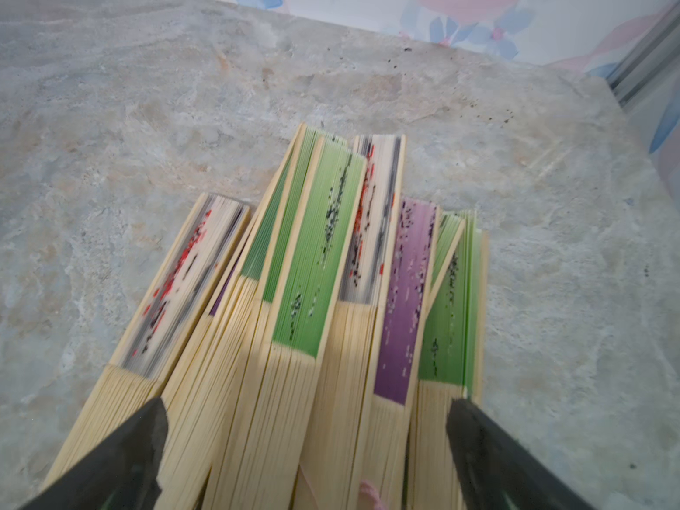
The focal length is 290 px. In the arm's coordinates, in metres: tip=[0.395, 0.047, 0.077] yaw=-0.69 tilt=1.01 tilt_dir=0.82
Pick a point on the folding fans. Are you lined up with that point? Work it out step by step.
Folding fans: at (311, 277)
Spot straight below the gripper: (312, 419)
Gap right in the picture ≈ -0.002 m
Gap up in the picture ≈ 0.056 m
Picture right, in the arm's axes = (cos(yaw), sin(yaw)) = (cos(-0.69), sin(-0.69)) = (0.771, -0.637)
Picture up, in the arm's axes = (-sin(yaw), cos(yaw)) = (0.637, 0.771)
Move = gap right · picture right + gap up · picture up = -0.002 · (0.771, -0.637) + 0.056 · (0.637, 0.771) = (0.034, 0.044) m
New position = tip + move = (0.395, 0.047) + (0.034, 0.044) = (0.429, 0.091) m
Length of the move = √(0.034² + 0.044²) = 0.056 m
Lined up (within 0.02 m)? 0.056 ≥ 0.02, so no
